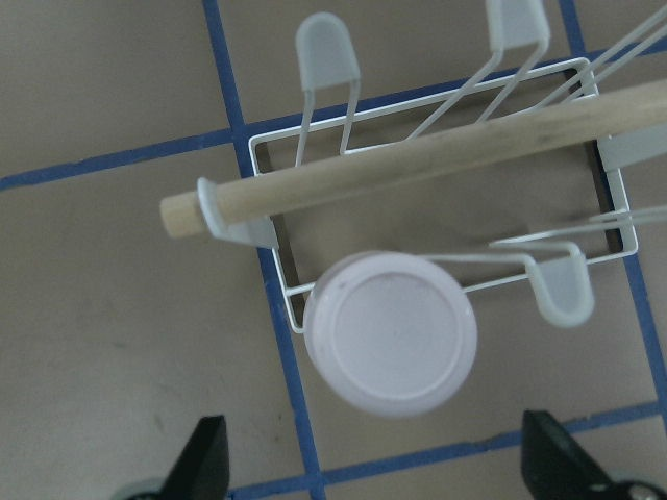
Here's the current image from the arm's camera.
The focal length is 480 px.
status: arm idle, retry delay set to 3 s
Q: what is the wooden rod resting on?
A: The rod is held by white brackets on the wire rack.
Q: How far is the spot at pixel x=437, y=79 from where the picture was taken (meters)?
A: About 0.326 meters from the camera.
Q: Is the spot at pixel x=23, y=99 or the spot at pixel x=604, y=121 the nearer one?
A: Should be the spot at pixel x=604, y=121.
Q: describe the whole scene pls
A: A white wire rack with rounded white tips on its prongs sits over a tan surface crossed by a grid of blue lines. A wooden rod runs across the rack, with a round white object near it. Dark gripper fingers show at the bottom edge.
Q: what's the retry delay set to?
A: The retry delay is set to 3 s.
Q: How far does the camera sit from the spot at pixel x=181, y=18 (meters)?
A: The spot at pixel x=181, y=18 sits about 0.330 meters away.
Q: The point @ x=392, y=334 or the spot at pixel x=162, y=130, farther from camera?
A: My answer is the spot at pixel x=162, y=130.
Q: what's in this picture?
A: A white wire rack with a light wooden rod across it and a round white object beside the rod, seen from above a tan surface with blue lines.
